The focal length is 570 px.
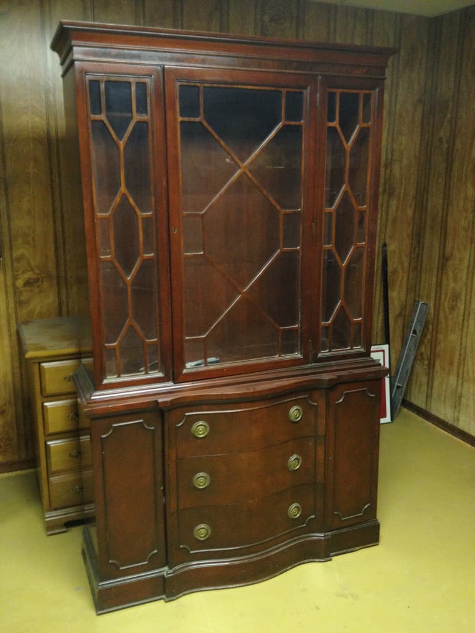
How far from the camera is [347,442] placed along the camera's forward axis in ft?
7.66

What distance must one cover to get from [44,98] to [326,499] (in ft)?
7.10

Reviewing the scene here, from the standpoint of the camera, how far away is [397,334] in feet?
12.1

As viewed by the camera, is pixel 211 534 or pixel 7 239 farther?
pixel 7 239

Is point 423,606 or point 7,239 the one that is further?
point 7,239

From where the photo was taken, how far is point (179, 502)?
2119 millimetres

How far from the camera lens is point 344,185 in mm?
2189

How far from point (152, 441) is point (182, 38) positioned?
135 centimetres

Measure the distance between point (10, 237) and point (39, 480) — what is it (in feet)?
3.74

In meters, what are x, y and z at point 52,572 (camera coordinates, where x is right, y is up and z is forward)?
(-0.73, -1.01, 2.27)

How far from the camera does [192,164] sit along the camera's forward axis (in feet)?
6.72

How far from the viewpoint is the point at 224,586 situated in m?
2.18

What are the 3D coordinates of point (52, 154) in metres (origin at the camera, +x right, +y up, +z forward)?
(-0.87, 0.76, 2.70)

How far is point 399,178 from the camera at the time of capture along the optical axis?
347 centimetres

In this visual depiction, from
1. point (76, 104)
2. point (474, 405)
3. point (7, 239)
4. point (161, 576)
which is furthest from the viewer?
point (474, 405)

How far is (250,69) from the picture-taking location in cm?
195

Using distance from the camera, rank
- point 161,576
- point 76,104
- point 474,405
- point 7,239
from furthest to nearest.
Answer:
point 474,405 > point 7,239 > point 161,576 > point 76,104

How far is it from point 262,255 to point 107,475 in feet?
3.23

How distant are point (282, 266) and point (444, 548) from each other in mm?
1376

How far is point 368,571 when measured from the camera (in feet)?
7.48

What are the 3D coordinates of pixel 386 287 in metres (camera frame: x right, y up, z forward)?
(0.93, 0.18, 3.57)

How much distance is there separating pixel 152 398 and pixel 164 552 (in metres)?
0.61

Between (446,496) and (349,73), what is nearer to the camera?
(349,73)
